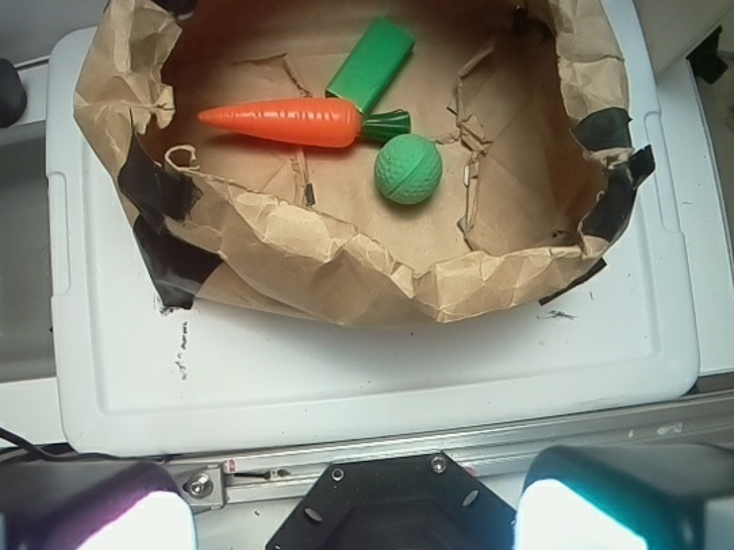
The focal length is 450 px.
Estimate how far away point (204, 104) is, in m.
0.287
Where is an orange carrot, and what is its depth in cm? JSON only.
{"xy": [285, 122], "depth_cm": 26.4}
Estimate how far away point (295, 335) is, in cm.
27.9
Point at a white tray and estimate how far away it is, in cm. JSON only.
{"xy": [334, 391], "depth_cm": 27.7}
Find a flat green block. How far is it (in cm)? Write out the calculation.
Position in the image: (373, 60)
Endpoints: (350, 51), (392, 79)
Size in the image = √((392 − 350)² + (79 − 51)²) = 50 px
Real size ≈ 3.3 cm
Distance = focal length × real size / size in the image = 450 × 3.3 / 50 = 29.7 cm
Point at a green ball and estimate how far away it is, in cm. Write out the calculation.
Position in the image: (410, 169)
Endpoints: (408, 134), (408, 206)
Size in the image = 206 − 134 = 72 px
Real size ≈ 4.2 cm
Distance = focal length × real size / size in the image = 450 × 4.2 / 72 = 26.2 cm
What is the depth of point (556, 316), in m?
0.277
